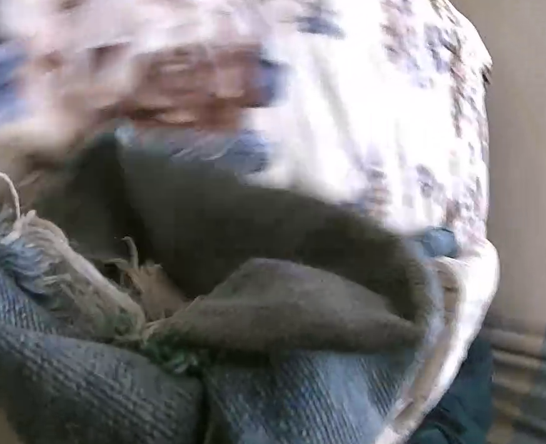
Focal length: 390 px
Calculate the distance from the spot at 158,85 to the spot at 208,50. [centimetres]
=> 6.4 cm.
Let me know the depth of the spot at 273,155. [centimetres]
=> 37.4 cm.
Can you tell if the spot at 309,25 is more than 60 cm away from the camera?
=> No.
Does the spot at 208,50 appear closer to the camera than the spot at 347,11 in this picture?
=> Yes.
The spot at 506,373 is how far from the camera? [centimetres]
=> 132.4 cm.
